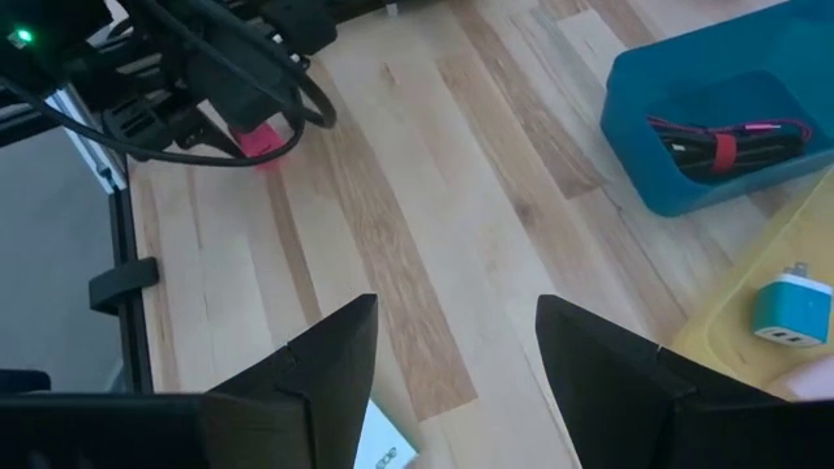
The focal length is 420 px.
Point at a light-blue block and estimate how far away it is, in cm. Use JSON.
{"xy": [791, 313], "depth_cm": 27.0}
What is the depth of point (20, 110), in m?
0.439
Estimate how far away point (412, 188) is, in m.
0.374
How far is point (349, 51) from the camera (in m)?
0.445
